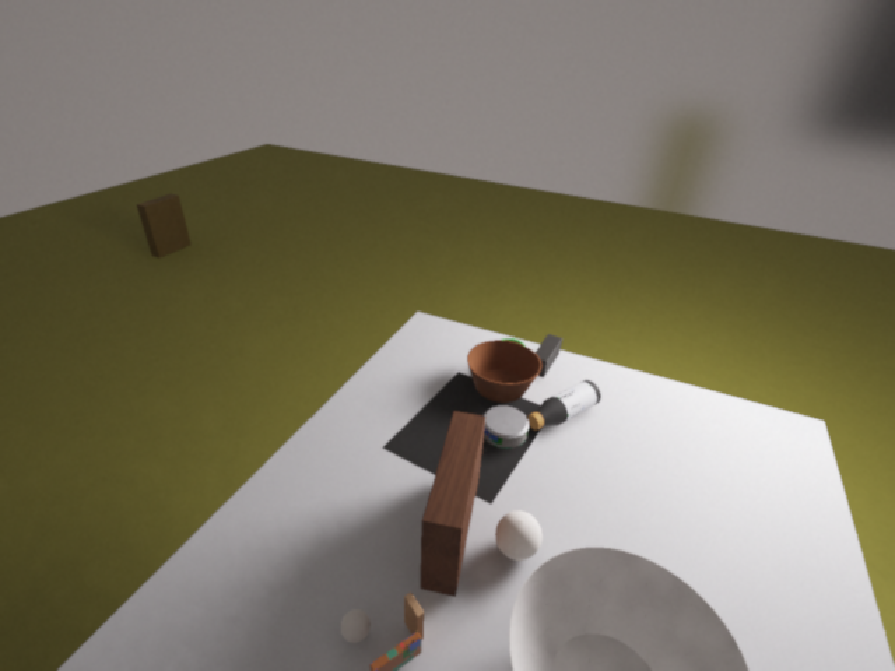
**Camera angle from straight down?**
approximately 57 degrees

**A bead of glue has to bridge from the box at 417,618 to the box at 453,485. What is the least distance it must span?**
approximately 1.6 inches

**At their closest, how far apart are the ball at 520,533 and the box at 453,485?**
approximately 1.6 inches

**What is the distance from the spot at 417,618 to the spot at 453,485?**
approximately 6.2 inches

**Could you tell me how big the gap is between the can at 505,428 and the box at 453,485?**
approximately 3.4 inches

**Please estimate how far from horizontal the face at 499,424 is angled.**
approximately 1 degree

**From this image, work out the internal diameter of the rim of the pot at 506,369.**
approximately 5.8 inches

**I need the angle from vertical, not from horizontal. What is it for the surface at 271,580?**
approximately 90 degrees

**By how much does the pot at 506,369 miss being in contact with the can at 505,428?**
approximately 1.3 inches

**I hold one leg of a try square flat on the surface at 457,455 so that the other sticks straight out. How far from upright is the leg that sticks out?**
approximately 0 degrees

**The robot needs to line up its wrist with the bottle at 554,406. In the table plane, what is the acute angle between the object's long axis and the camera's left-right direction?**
approximately 36 degrees

